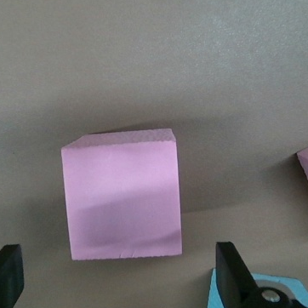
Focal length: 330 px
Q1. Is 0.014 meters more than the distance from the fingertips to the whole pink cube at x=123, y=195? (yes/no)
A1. No.

